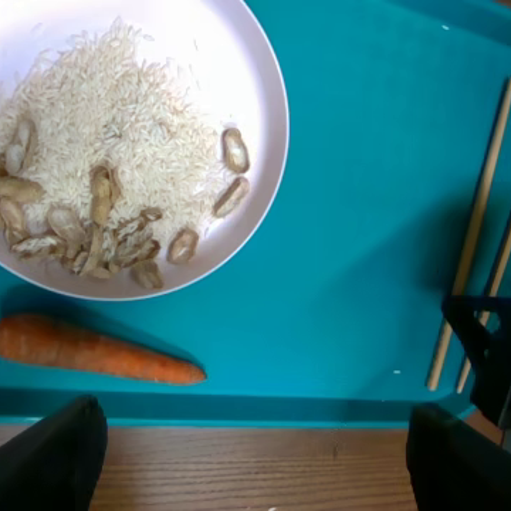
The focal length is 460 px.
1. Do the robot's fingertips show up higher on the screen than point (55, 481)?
Yes.
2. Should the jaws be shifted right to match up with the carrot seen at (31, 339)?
No.
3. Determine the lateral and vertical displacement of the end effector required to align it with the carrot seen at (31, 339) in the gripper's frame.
12.1 centimetres to the left, then 7.6 centimetres down.
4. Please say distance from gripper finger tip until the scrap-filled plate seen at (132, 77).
20.8 centimetres.
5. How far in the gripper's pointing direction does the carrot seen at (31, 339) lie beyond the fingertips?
Approximately 13.1 centimetres.
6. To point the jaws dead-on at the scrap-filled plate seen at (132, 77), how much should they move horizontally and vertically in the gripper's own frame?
6.6 centimetres to the left, then 5.1 centimetres up.
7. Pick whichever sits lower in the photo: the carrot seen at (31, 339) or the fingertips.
The fingertips.
